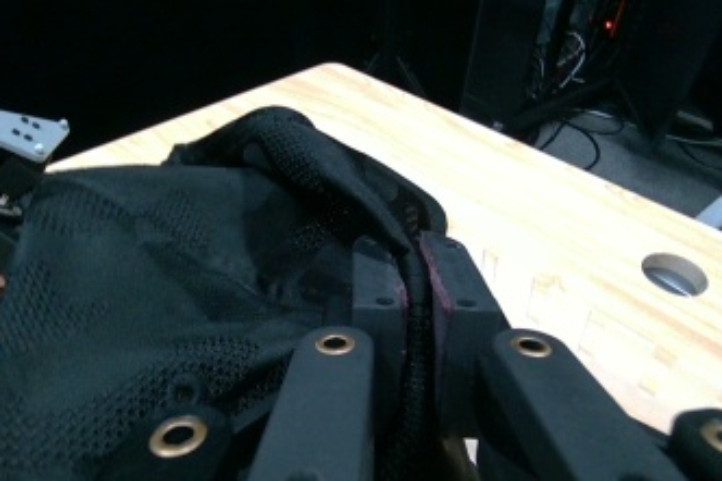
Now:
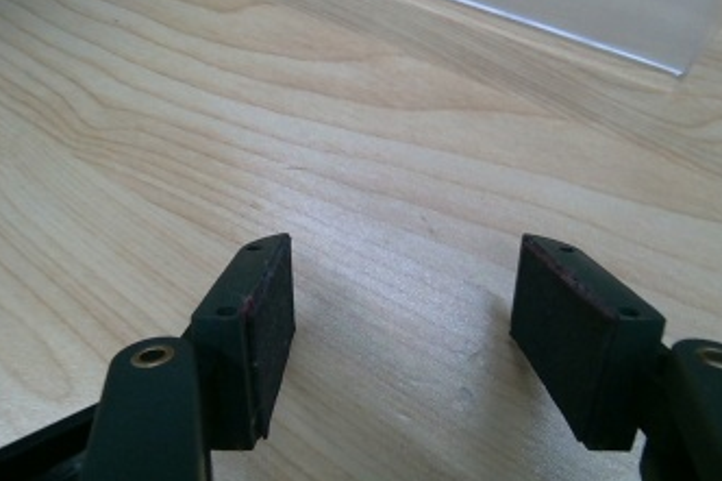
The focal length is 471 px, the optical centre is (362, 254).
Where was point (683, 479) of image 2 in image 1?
on the gripper
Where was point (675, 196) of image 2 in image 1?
out of view
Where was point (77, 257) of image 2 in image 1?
out of view
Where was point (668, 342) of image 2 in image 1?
on the gripper
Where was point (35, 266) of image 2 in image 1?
out of view
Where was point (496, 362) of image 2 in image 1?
out of view
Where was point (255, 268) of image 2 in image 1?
on the gripper
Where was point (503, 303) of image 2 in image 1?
out of view
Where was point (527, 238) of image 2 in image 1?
on the gripper
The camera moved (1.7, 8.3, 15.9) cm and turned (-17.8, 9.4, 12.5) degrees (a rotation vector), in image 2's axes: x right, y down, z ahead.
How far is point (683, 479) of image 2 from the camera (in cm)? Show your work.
In image 1: it moves with the camera, so can't triangulate
Depth by eye ≈ 5.8 cm
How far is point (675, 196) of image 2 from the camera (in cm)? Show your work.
In image 1: out of view, so can't triangulate
Depth by eye ≈ 12.3 cm
